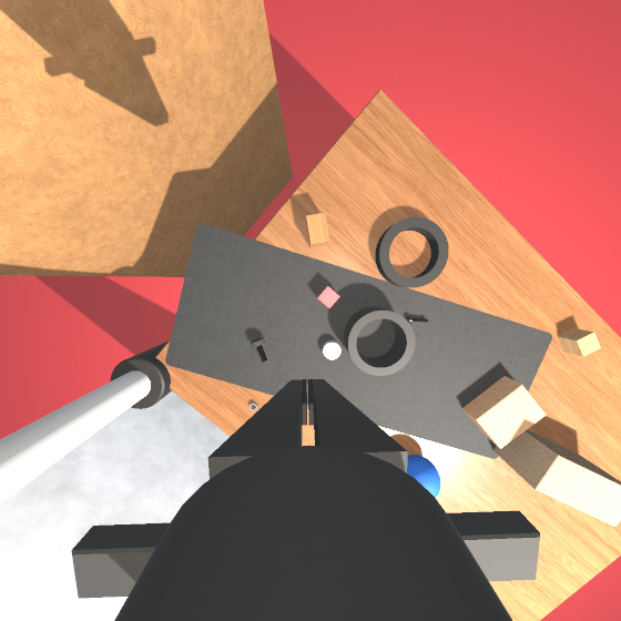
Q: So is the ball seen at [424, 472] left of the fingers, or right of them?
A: Right.
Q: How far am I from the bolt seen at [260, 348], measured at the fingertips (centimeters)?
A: 26.7 centimeters.
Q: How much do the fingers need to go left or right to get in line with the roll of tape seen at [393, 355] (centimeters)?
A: Right: 14.1 centimeters.
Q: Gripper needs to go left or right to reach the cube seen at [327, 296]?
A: Right.
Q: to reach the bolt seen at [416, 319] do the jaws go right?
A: Yes.
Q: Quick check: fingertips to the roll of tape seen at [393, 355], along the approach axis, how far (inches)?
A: 9.5 inches.
